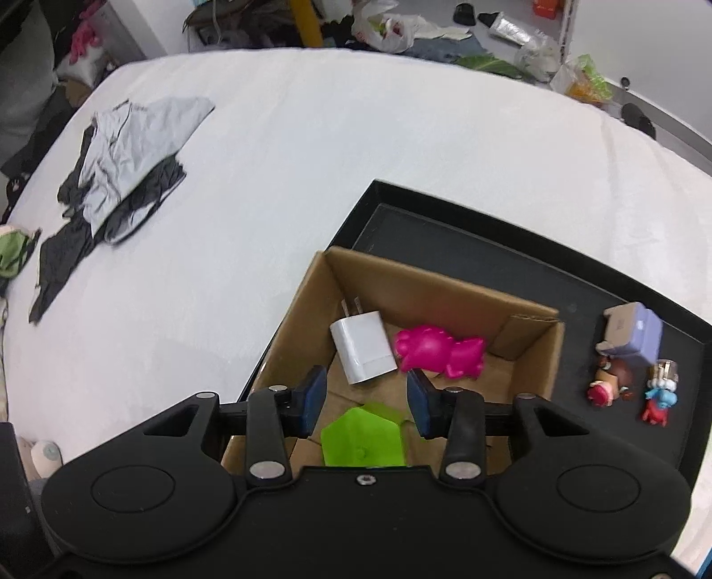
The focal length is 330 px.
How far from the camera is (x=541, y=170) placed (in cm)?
31.5

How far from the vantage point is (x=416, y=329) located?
0.24m

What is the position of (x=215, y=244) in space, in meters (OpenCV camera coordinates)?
(-0.164, -0.052, 0.364)

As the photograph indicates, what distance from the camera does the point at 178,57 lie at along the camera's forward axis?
25.99 inches

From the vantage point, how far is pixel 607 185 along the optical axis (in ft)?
0.95

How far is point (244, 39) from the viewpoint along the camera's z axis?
1.05 m

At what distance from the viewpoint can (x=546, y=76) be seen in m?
0.92

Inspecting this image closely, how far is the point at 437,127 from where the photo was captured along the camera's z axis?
36.4cm

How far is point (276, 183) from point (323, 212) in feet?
0.28

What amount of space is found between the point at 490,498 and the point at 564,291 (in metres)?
0.27

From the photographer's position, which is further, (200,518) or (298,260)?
(298,260)

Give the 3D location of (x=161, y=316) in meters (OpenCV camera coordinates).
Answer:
(-0.227, 0.030, 0.342)

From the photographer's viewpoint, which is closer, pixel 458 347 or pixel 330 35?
pixel 458 347

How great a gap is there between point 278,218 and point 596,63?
1.36 metres

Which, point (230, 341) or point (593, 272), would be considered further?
point (230, 341)

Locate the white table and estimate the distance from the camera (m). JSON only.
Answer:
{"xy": [334, 156], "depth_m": 0.377}

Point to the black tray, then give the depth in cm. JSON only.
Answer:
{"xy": [580, 285], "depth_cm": 26.0}

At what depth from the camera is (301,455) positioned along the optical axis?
0.708 ft

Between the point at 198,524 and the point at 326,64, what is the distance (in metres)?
0.60
